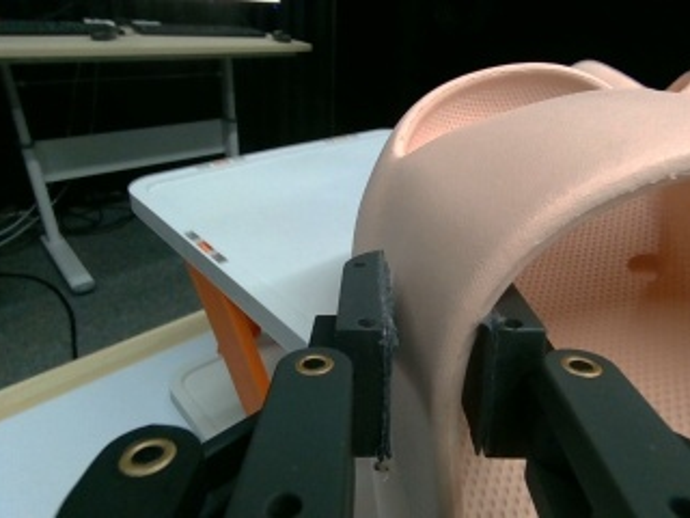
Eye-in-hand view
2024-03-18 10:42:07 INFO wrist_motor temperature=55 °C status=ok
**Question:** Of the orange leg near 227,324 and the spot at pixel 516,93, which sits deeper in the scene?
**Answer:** Of the two, the orange leg near 227,324 and the spot at pixel 516,93, the farther is the orange leg near 227,324.

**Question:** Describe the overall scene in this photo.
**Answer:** A black two-fingered gripper has its jaws on either side of the edge of a curved, peach-pink object with a dotted inner surface. Behind it are a small white-topped table with orange support and, further back, a desk against a dark background.

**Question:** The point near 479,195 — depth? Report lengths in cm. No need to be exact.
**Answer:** The distance from the camera to the point near 479,195 is 8 cm.

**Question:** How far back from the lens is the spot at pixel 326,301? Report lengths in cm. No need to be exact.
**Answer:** The picture puts the spot at pixel 326,301 at a depth of 19 cm.

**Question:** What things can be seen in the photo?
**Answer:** A black gripper, a curved peach-pink object, a white-topped table with an orange leg, a desk in the background, cables and a dark floor.

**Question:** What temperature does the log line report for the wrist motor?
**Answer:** 55 °C

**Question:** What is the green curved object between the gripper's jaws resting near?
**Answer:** The curved object between the jaws is peach-pink, not green, and it is near a white tabletop.

